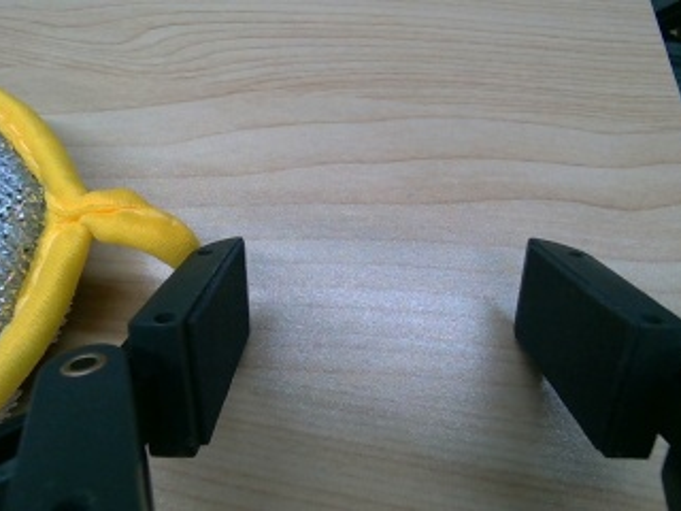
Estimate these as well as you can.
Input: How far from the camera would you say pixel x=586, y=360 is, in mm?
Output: ~72 millimeters
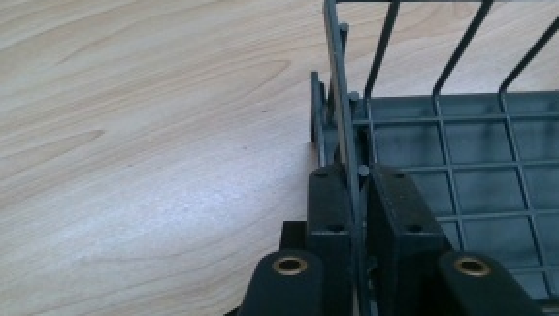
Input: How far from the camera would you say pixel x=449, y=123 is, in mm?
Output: ~183 millimeters
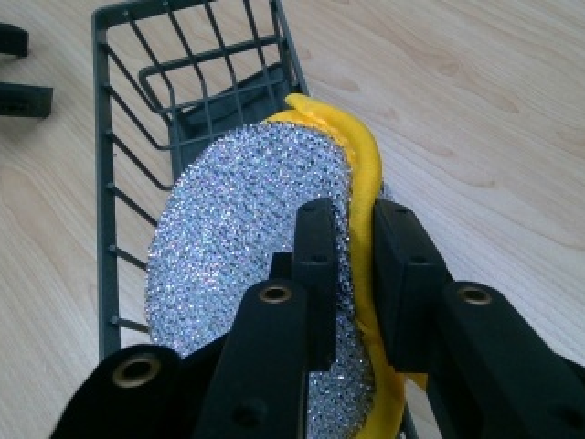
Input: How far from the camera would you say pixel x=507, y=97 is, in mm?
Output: ~268 millimeters
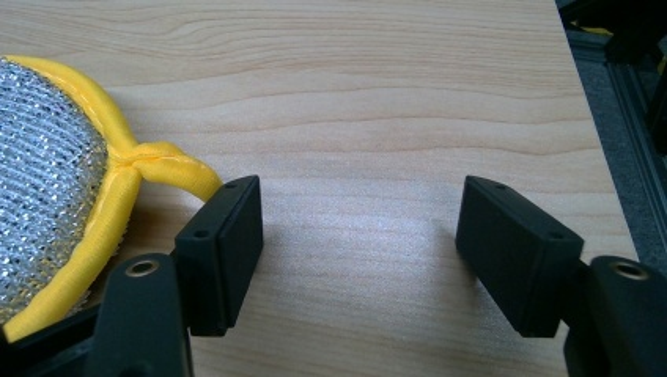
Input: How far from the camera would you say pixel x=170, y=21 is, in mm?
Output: ~159 millimeters
